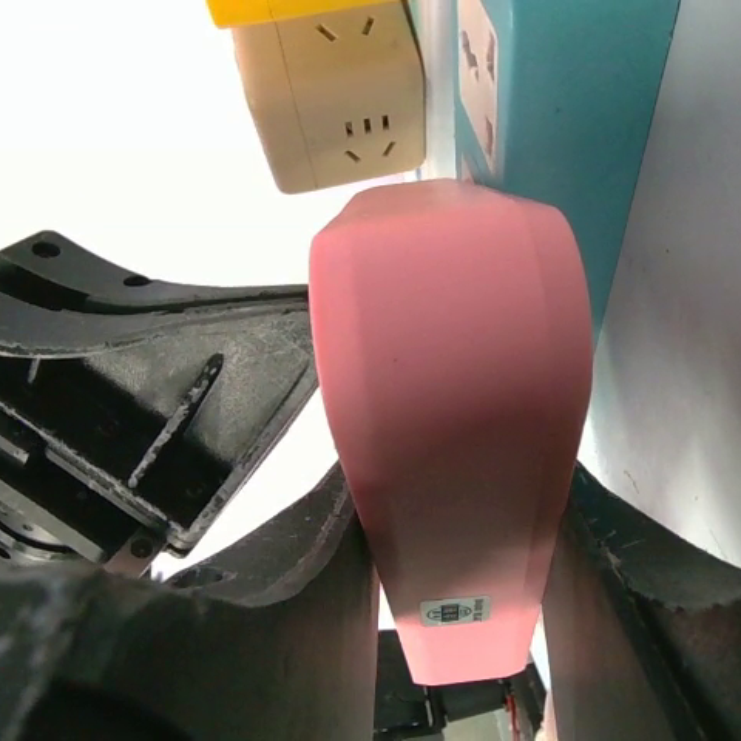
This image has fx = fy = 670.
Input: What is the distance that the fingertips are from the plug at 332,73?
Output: The plug at 332,73 is 5.3 in away.
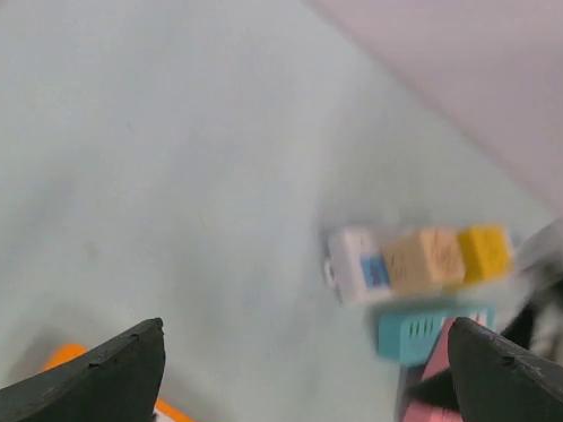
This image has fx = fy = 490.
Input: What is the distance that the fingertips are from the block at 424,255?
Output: The block at 424,255 is 13.5 in away.
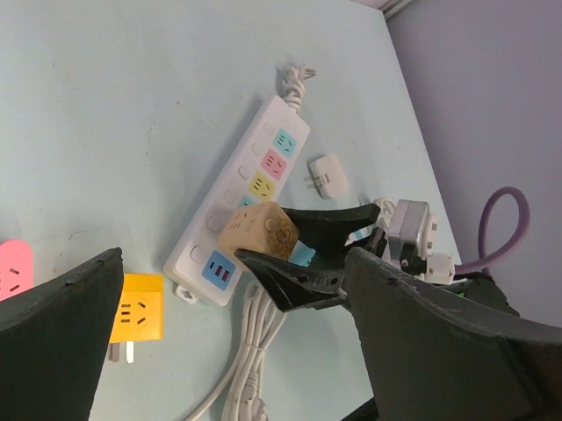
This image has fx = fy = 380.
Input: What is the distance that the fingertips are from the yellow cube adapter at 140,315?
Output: The yellow cube adapter at 140,315 is 8.5 in away.
